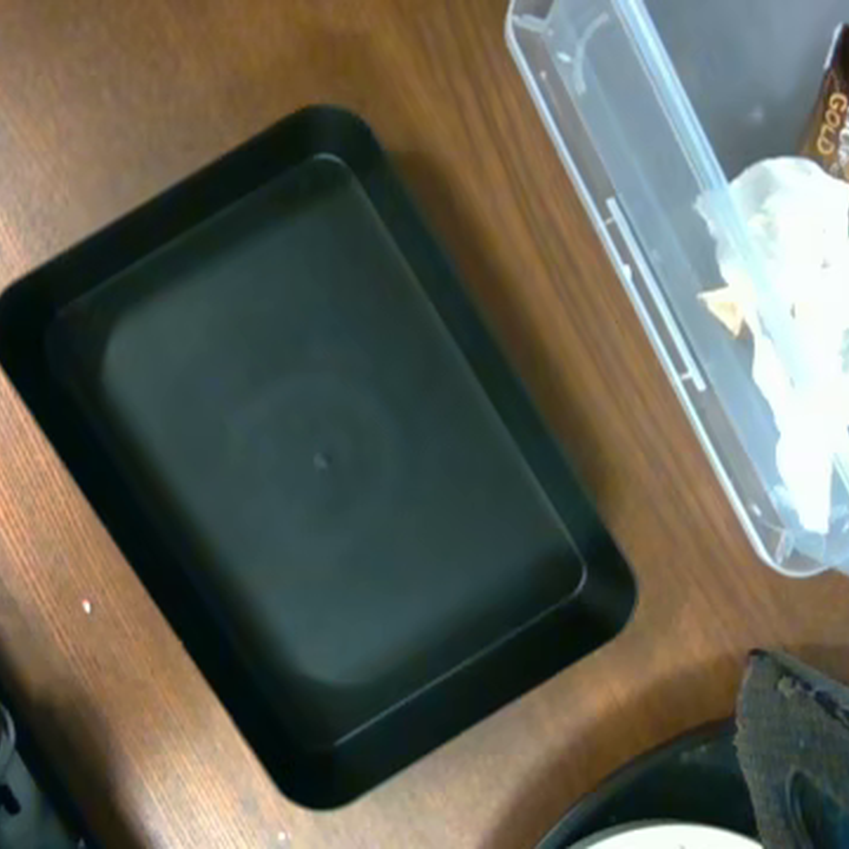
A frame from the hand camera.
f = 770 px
Prompt: Is the shallow black tray at [258, 369]'s width under 81 mm?
A. Yes
B. No
Response: B

Prompt: Whats the length of the shallow black tray at [258, 369]
A. 609 mm
B. 61 mm
C. 284 mm
D. 132 mm
Response: C

Prompt: how far away is the shallow black tray at [258, 369] from the camera in this shot
A. 599 mm
B. 363 mm
Response: B

